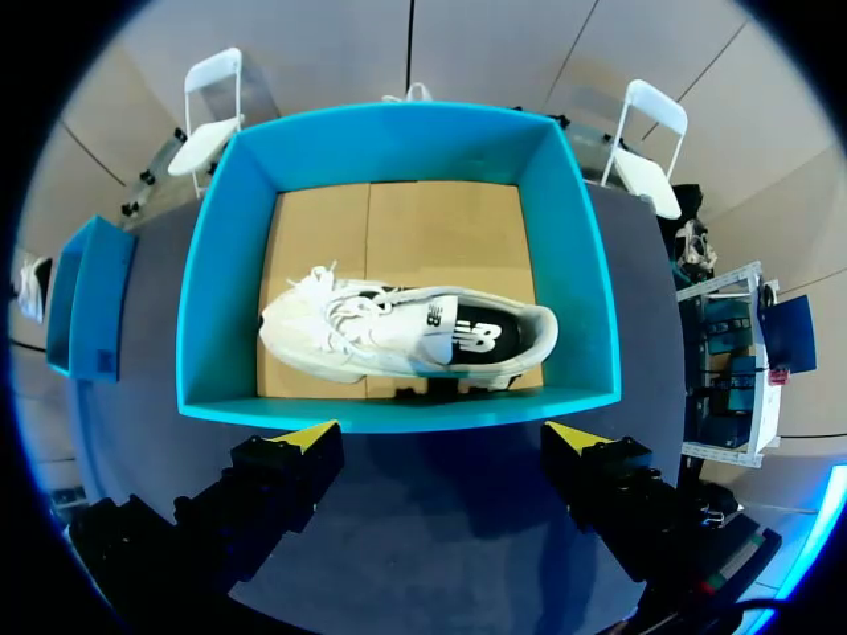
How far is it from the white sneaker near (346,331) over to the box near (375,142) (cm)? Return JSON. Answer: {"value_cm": 22.1}
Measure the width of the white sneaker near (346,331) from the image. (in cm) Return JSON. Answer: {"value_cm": 7.1}
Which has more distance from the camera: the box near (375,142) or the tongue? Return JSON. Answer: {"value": "box"}
